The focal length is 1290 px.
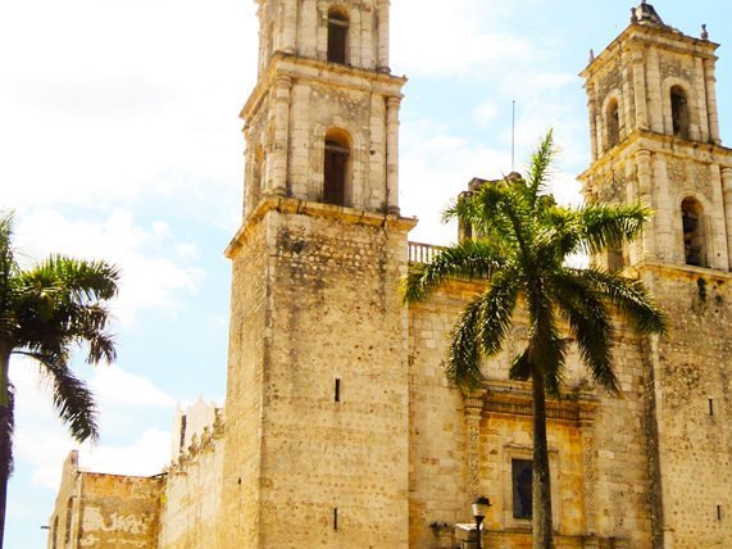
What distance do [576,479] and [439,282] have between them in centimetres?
688

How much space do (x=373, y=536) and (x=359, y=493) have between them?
839 mm

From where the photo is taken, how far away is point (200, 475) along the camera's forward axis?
31.1 meters

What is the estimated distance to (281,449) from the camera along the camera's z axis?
77.9ft

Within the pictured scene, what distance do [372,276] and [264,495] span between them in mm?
4958

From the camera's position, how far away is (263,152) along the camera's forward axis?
27.2 meters

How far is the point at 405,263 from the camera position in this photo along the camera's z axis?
2591cm

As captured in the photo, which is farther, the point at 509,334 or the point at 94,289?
the point at 509,334

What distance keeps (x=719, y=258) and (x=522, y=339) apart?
537 cm

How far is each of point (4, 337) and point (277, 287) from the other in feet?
23.3

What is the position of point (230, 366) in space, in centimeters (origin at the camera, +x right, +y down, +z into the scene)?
(-281, 189, 2664)

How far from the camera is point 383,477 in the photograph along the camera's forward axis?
2426cm

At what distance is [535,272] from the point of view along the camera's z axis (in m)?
20.4

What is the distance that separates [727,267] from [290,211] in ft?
33.8

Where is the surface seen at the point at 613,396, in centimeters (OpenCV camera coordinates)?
(520, 257, 2704)

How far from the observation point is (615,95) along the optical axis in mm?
30799

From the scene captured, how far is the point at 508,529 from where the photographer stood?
25207 millimetres

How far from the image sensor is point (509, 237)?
68.2ft

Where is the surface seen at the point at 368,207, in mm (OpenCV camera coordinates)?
(52, -1372, 26282)

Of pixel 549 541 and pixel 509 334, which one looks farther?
pixel 509 334
